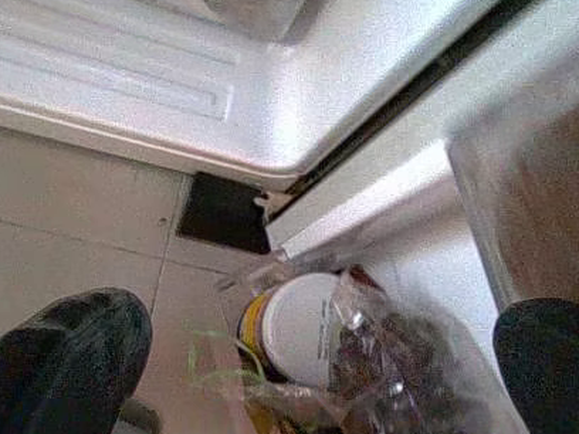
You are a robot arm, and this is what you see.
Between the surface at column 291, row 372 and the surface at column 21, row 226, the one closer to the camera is the surface at column 291, row 372.
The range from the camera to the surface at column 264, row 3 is 406 mm.
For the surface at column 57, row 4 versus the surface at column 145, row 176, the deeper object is the surface at column 145, row 176.
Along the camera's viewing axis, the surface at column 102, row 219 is 518 mm out.
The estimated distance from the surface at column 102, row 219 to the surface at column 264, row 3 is 240 mm.
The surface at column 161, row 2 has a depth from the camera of 431 mm.
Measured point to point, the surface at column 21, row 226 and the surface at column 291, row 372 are 316 mm apart.
